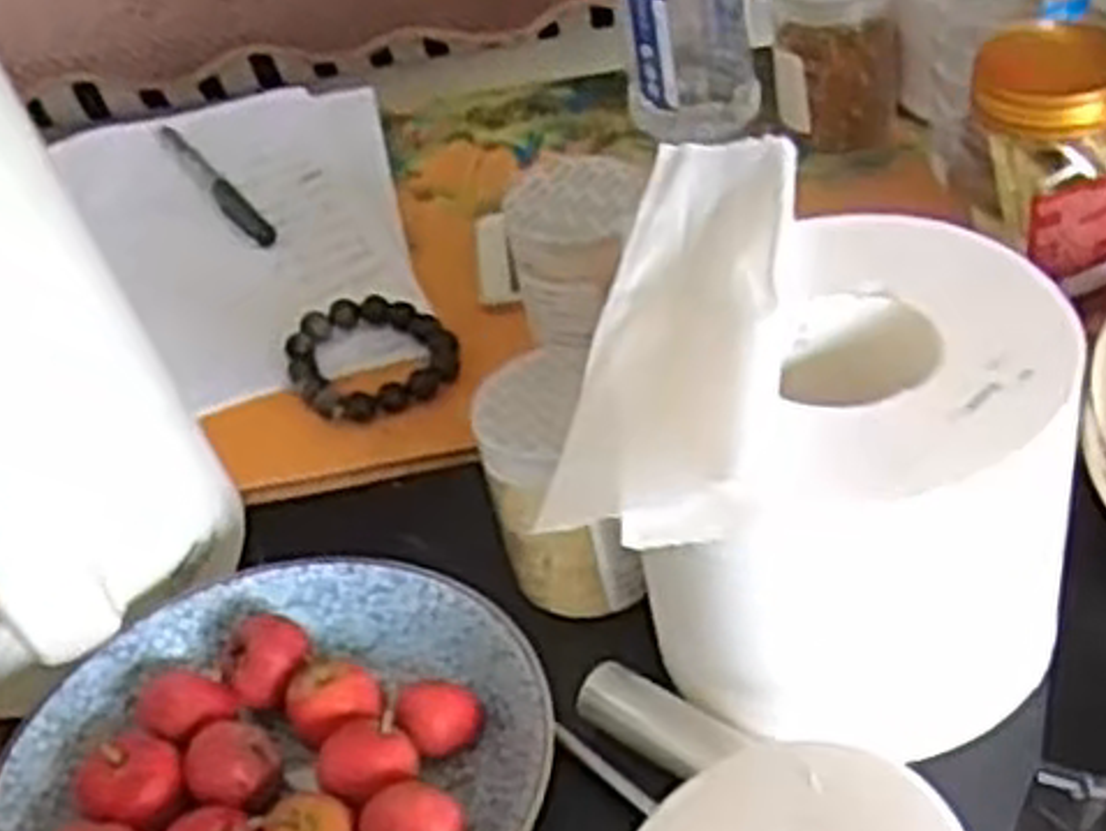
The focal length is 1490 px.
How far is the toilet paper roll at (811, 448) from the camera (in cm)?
49.5
